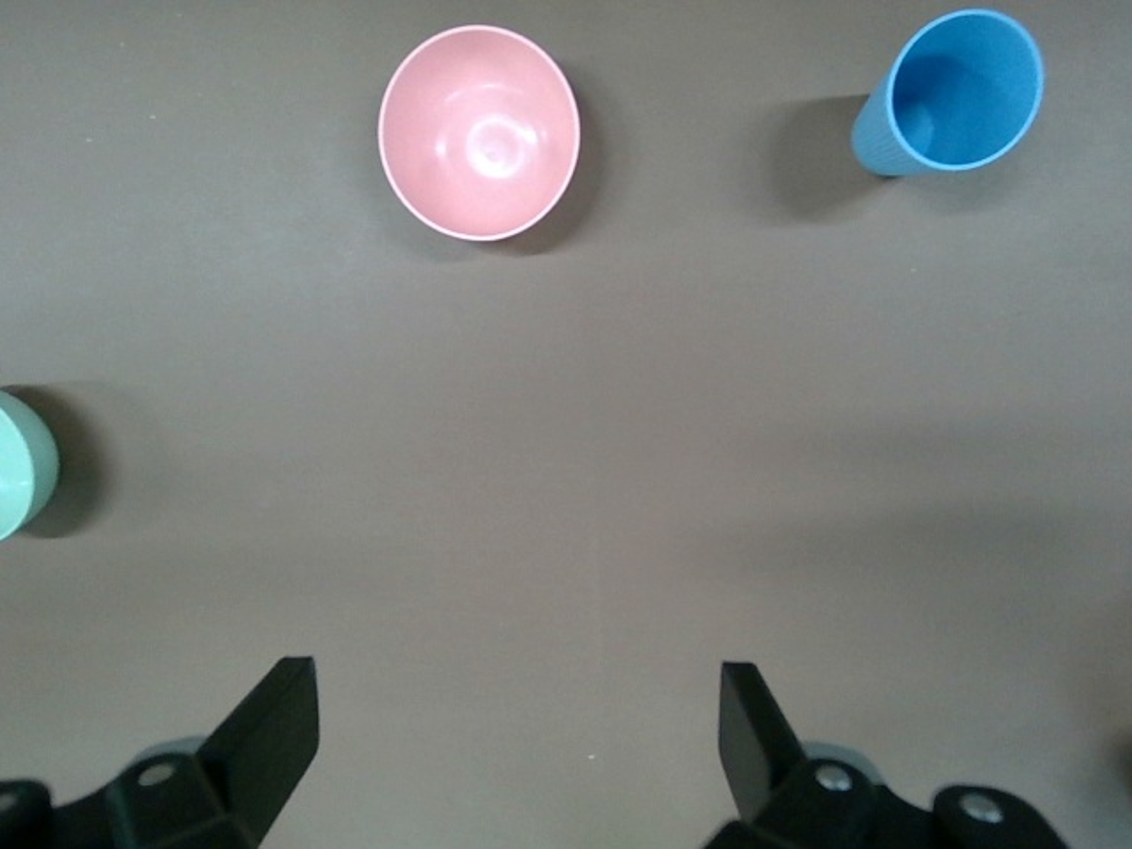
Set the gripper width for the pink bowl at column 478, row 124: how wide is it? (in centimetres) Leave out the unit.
13.6
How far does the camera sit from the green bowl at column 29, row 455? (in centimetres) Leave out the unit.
53.3
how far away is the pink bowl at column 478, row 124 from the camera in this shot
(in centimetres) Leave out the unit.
48.9
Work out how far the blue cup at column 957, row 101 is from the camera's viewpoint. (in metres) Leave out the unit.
0.439
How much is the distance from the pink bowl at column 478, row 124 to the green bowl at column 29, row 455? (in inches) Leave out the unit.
17.1
